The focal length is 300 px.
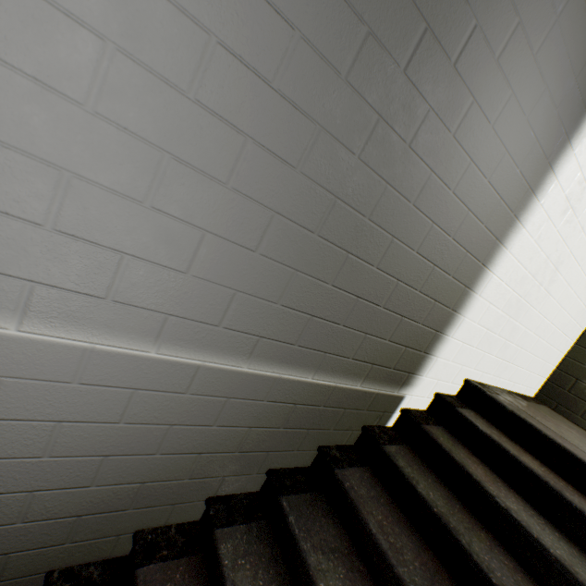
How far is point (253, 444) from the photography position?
5.17 feet

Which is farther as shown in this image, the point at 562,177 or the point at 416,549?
the point at 562,177

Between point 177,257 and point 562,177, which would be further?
point 562,177

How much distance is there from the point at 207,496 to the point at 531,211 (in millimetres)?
2547

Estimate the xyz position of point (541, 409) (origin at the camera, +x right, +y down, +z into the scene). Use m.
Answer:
(2.37, 1.12, 2.83)

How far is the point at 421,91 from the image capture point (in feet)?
3.82

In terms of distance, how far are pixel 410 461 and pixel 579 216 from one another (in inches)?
84.0

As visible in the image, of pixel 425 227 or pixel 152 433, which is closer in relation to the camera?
pixel 152 433

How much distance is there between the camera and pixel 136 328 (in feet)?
3.40

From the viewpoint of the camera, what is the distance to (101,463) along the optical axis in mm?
1199

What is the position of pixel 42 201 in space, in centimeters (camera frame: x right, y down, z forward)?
(-67, -24, 79)

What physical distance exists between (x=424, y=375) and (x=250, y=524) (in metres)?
1.43

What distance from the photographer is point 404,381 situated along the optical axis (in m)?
2.01

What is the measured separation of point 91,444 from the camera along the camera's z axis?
1142 millimetres

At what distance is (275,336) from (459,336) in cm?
148

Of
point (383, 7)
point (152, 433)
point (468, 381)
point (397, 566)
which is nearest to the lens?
point (383, 7)

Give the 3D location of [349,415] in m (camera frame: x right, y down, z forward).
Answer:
(0.36, 0.78, 1.88)

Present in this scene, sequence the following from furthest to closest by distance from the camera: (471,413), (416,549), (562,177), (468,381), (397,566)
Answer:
(468,381) > (471,413) > (562,177) > (416,549) > (397,566)

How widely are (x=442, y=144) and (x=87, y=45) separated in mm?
1310

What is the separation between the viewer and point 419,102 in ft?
3.86

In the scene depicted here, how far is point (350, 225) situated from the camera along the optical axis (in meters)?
1.28

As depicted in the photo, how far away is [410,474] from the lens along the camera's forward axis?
173cm

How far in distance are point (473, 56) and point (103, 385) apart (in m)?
1.93
